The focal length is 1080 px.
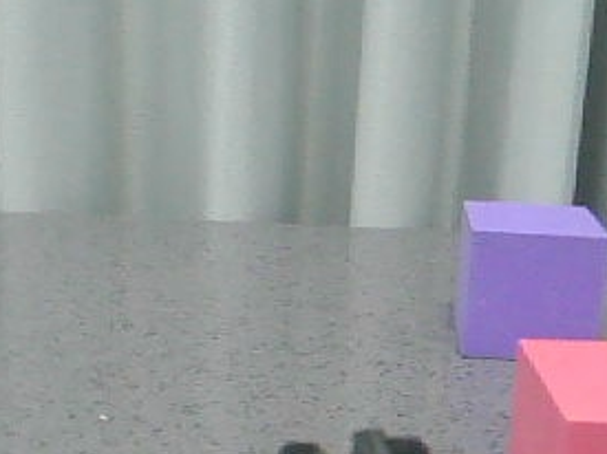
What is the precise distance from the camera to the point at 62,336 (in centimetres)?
49.7

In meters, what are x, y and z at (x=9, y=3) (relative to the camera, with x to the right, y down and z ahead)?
(-0.180, -0.137, 0.682)

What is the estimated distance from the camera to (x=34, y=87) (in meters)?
0.699

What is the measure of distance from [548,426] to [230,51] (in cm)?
43.7

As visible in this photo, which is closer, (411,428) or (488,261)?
(411,428)

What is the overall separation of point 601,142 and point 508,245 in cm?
28.6

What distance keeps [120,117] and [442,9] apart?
224 mm

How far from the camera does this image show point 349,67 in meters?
0.709

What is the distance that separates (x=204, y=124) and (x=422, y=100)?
0.143m

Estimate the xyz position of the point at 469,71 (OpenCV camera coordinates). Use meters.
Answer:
(0.109, -0.102, 0.711)

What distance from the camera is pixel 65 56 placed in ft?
2.312

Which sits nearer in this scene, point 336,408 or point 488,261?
point 336,408

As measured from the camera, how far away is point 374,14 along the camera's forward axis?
67.7 centimetres

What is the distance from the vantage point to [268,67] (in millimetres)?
699

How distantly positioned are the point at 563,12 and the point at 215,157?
240 millimetres

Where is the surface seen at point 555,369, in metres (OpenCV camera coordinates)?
(0.073, 0.041, 0.310)

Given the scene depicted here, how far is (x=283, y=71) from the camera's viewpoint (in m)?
0.707

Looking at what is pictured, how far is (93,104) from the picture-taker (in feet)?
2.364

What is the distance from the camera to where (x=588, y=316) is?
0.478m

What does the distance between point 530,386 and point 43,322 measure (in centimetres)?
27.3
